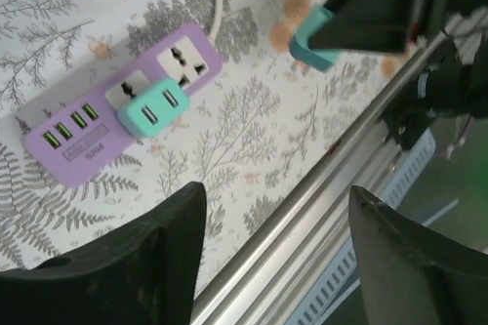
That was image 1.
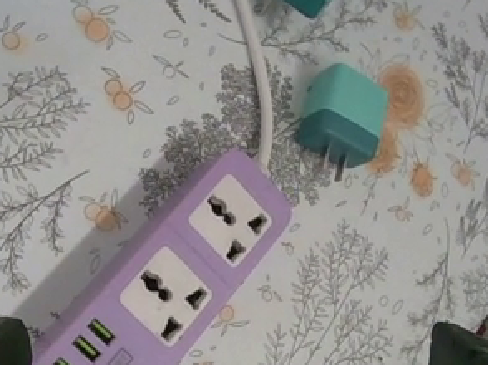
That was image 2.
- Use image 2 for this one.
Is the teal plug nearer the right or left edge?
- right
